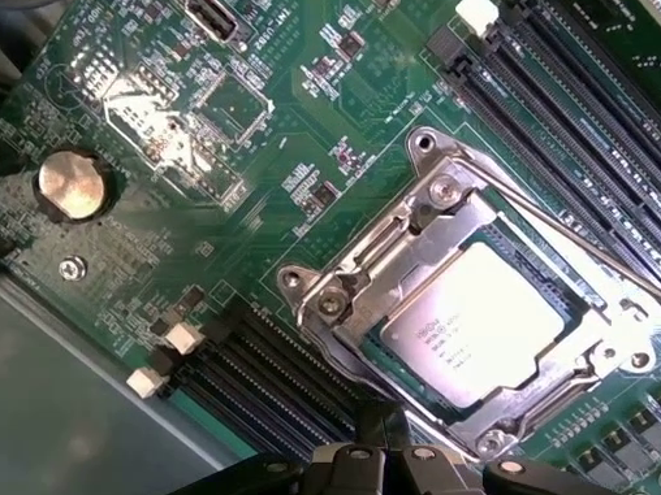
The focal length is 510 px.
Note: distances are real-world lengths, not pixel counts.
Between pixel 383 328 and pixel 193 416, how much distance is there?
2.88 inches

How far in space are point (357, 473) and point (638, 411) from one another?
11.4 centimetres

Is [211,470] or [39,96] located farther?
[211,470]

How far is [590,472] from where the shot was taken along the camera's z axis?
0.16 m

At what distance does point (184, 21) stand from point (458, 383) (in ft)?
0.43

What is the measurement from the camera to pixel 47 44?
14.6cm

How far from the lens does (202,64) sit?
143 mm

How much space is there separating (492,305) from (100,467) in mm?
142

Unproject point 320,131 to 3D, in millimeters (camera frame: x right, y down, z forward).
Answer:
(-3, -33, 145)

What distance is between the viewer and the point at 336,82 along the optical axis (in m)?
0.14

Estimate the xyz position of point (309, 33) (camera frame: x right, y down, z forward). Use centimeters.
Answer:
(-0.6, -5.8, 13.9)

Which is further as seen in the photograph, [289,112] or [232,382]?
[232,382]

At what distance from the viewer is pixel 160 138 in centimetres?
15.0

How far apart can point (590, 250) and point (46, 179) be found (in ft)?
0.49

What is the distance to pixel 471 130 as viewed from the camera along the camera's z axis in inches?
5.57

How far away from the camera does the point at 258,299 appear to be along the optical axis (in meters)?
0.16

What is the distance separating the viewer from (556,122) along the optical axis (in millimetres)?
135

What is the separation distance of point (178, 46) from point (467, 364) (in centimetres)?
12.4

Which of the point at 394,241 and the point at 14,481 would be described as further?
the point at 14,481

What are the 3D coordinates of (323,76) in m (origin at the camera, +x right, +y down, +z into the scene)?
(-0.002, -0.047, 0.141)

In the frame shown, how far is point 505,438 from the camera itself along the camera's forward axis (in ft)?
0.53
